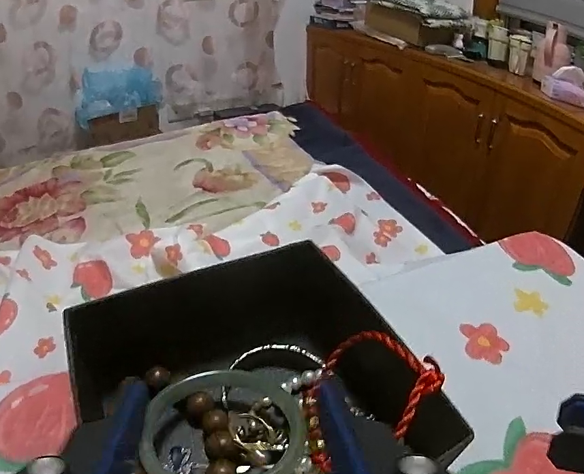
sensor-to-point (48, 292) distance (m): 0.60
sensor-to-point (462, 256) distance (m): 0.31
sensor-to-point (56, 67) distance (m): 1.53
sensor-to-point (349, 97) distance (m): 1.92
